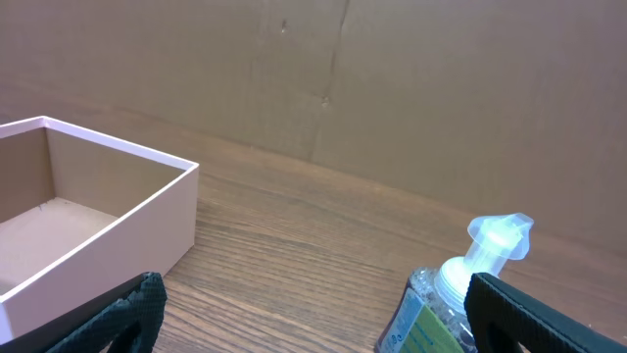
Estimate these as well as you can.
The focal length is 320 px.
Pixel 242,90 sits 61.0cm from the camera.
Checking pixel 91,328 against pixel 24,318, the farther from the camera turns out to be pixel 24,318.
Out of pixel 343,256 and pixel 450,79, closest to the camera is pixel 343,256.
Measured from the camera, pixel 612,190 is 54.6cm away.
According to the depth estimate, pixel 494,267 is 20.4cm from the camera.
